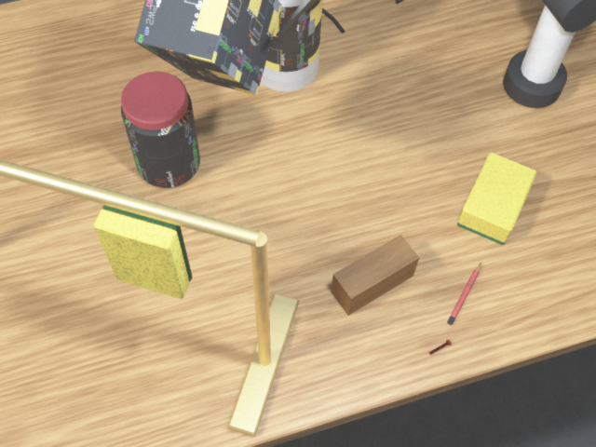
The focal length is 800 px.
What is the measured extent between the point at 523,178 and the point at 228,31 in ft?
1.48

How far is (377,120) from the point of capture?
3.406 feet

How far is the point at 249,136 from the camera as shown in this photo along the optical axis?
1.02 m

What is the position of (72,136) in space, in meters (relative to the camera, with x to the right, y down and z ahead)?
(-0.288, -0.111, 1.017)

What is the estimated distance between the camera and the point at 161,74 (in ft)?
2.94

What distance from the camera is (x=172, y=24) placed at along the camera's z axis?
2.114ft

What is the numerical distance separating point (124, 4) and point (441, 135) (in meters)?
0.48

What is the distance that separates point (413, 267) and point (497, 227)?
0.367 feet

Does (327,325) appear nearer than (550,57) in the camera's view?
Yes

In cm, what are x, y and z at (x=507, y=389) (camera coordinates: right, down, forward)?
(42.4, 33.6, 161.2)

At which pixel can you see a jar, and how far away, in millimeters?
[161, 128], 876 millimeters

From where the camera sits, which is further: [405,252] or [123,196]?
[405,252]

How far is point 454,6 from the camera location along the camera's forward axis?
113.9 centimetres

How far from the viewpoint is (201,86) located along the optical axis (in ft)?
3.48

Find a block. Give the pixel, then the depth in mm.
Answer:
[373, 275], 876 mm

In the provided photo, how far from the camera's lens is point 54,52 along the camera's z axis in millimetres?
1084

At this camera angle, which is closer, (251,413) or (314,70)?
(251,413)

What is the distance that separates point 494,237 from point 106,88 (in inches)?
21.11

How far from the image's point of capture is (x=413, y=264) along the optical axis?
0.89 meters
